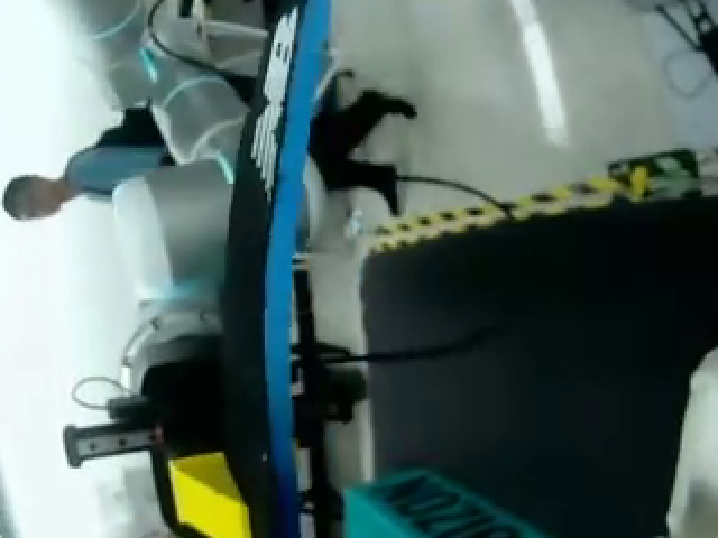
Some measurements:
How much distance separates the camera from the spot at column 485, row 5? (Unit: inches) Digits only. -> 61.4
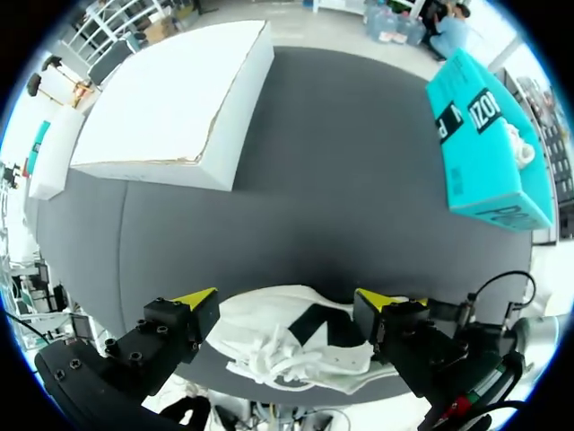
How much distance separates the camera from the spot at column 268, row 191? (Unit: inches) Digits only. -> 9.8
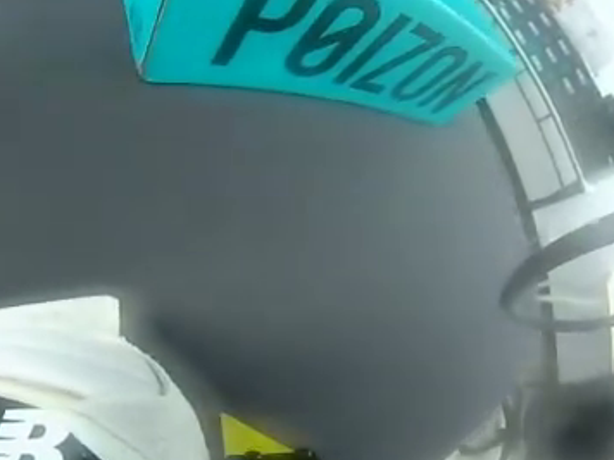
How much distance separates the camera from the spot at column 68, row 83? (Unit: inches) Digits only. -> 8.3
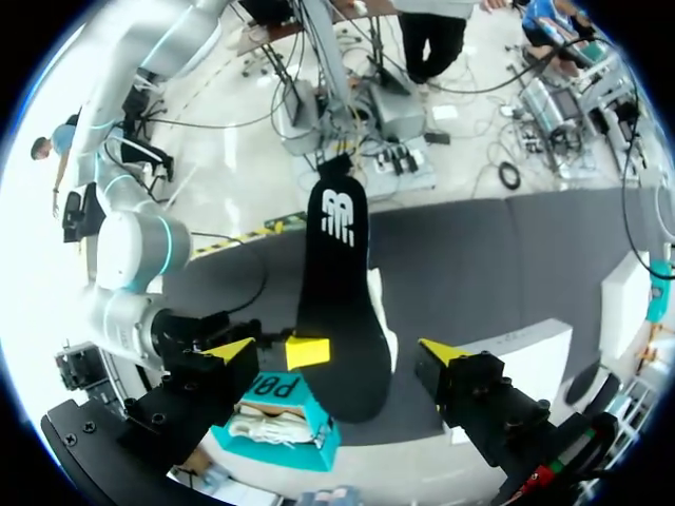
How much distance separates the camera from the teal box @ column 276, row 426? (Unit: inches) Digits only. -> 20.1
